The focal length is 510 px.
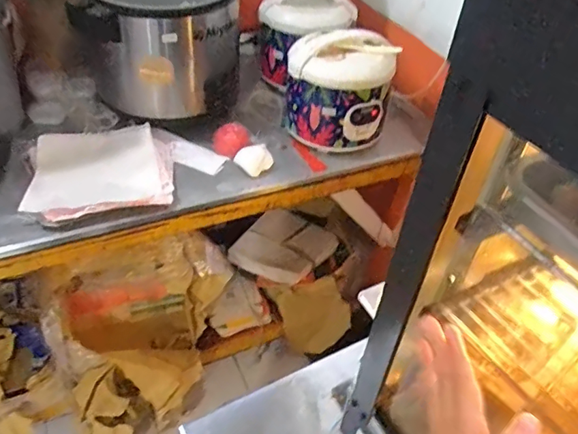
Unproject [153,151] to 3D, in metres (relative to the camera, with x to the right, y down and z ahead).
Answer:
(-0.327, -0.158, 1.226)

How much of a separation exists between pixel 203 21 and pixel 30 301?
939 mm

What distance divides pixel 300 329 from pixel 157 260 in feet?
1.837

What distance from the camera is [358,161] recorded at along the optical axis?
4.096ft

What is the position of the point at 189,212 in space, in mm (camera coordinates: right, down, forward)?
(-216, -10, 1111)

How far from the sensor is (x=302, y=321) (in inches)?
65.96

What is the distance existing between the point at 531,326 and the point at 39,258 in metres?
0.926

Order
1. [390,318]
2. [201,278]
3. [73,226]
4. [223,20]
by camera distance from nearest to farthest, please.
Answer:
[390,318]
[73,226]
[223,20]
[201,278]

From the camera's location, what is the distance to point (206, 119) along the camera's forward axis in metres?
1.383

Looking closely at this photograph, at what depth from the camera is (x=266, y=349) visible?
5.671 ft

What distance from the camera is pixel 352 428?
63.1cm

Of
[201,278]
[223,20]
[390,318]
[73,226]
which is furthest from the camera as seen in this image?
[201,278]

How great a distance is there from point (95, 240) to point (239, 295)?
1.946ft

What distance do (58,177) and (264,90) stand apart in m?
0.587

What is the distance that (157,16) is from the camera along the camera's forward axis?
3.771 feet

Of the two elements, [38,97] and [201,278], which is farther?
[201,278]

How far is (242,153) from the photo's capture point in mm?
1232

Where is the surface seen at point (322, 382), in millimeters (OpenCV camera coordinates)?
(51, 255, 786)

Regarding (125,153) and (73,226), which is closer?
(73,226)

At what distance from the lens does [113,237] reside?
1.085 m

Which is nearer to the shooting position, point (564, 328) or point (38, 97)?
point (564, 328)

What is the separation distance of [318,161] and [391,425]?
2.422 ft

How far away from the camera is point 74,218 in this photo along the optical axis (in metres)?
1.031
